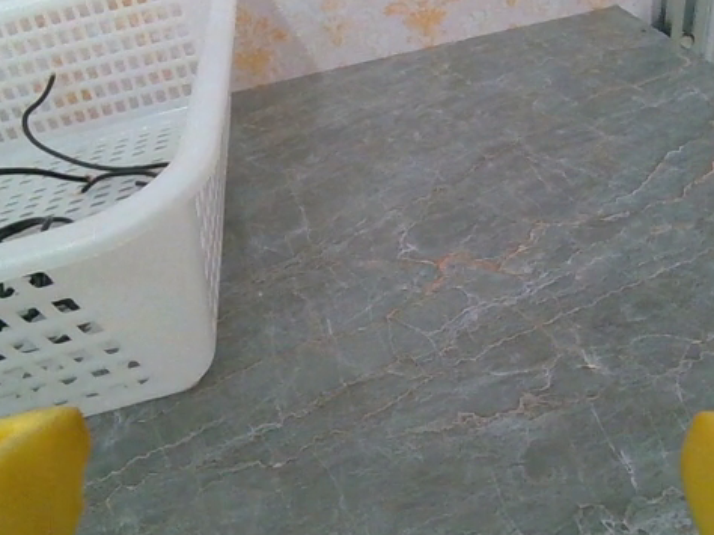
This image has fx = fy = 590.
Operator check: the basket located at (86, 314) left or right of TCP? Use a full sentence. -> To grasp the basket located at (86, 314), the jaws have to slide left.
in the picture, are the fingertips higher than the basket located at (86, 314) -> No.
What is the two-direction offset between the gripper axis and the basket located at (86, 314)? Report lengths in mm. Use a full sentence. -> The sideways and vertical offset from the gripper's axis to the basket located at (86, 314) is 90 mm to the left and 30 mm down.
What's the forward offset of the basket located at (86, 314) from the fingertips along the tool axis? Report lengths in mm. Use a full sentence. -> The gripper's remaining advance to be level with the basket located at (86, 314) is 77 mm.
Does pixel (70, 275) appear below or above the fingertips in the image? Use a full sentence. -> In the image, pixel (70, 275) is above the fingertips.
